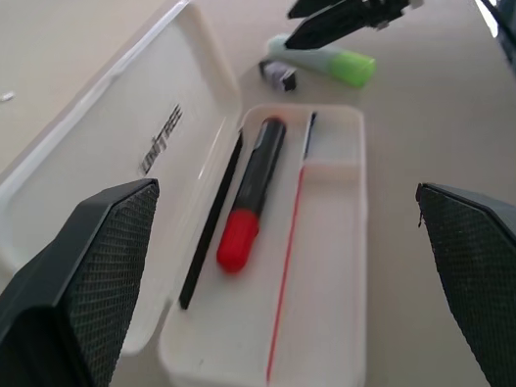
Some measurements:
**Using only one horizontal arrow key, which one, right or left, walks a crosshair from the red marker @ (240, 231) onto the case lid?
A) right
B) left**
B

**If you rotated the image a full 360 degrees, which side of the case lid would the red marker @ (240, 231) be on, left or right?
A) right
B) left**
A

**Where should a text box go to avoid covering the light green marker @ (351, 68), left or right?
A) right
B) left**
B

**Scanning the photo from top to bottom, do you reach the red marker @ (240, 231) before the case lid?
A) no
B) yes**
A

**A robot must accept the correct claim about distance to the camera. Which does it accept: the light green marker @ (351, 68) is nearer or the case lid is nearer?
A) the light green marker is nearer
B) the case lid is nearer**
B

